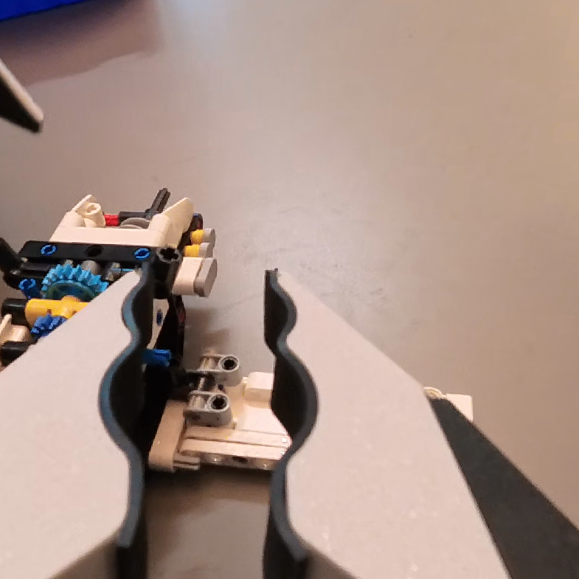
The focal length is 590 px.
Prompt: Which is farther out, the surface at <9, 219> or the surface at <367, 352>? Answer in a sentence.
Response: The surface at <9, 219> is deeper.

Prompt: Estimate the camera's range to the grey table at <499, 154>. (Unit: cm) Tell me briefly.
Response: Approximately 27.0 centimeters.

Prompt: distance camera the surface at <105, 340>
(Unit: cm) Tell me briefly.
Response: Roughly 10.2 centimeters from the viewpoint.

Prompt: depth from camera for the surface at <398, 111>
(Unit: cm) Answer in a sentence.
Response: The surface at <398, 111> sits about 29.4 centimeters away.

